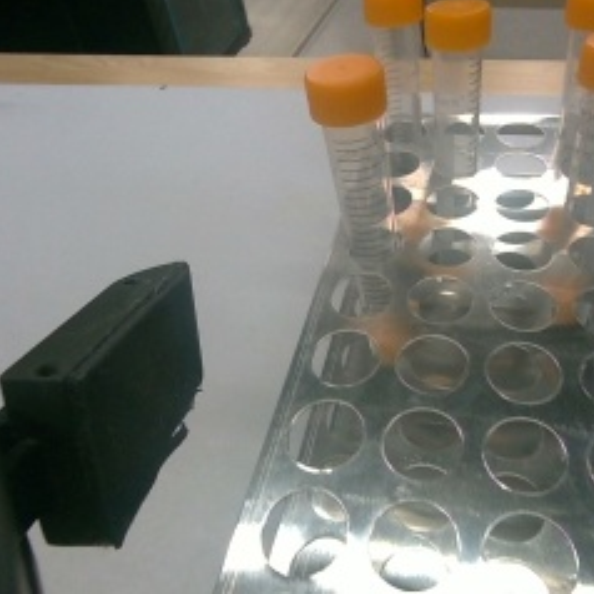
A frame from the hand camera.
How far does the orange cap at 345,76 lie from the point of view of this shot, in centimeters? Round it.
Maybe 14 centimeters.
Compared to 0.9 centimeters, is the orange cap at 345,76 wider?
yes
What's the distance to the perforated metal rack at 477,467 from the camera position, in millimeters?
The camera is 125 millimeters from the perforated metal rack at 477,467.
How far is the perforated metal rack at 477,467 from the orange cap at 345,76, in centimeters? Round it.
Somewhere around 10 centimeters.
